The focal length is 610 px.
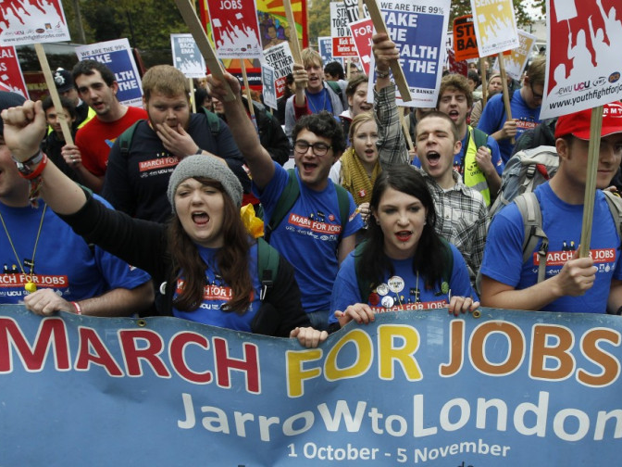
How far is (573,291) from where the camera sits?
2.28 m

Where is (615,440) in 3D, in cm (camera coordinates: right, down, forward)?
(115, 78, 230)

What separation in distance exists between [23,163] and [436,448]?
1.86 meters

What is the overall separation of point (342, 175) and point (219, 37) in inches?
66.8

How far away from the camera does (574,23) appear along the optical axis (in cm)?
221

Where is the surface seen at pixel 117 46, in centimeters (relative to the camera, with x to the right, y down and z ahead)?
(-230, -221, 715)

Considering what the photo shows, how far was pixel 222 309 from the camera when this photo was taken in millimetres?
2498

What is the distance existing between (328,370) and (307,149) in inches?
63.2

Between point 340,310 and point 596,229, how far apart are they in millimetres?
1138

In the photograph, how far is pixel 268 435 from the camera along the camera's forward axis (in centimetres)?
238

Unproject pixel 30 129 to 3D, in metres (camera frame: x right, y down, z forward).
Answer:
(-0.98, -0.36, 2.10)

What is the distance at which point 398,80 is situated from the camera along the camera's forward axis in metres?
3.20

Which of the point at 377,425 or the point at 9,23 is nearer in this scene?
the point at 377,425

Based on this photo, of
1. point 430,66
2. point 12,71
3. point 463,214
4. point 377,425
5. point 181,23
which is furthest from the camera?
point 181,23

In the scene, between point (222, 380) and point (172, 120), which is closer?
point (222, 380)

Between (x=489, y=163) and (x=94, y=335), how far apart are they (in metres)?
2.96

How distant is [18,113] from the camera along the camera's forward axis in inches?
82.1

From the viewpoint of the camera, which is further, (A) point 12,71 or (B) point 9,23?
(A) point 12,71

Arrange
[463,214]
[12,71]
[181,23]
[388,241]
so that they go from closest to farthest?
[388,241] < [463,214] < [12,71] < [181,23]

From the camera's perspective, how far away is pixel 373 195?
9.45 ft

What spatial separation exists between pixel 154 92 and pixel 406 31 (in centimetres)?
173

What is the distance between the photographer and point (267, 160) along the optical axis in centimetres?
333

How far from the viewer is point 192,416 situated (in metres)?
2.40
